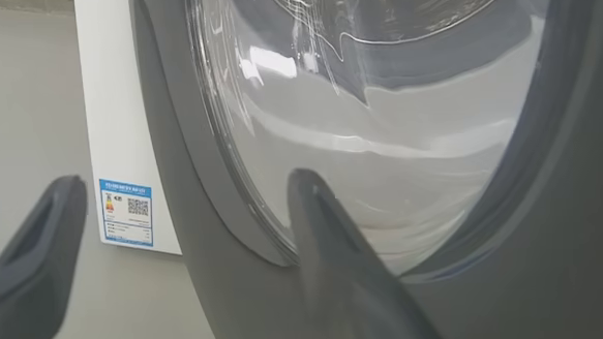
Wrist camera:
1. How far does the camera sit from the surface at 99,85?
~19.0 in
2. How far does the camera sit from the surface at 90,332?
~22.4 in
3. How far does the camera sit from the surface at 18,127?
~30.6 in
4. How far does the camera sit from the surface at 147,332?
~23.0 in
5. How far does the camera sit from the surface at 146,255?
~26.0 in
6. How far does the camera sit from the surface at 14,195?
~26.8 in
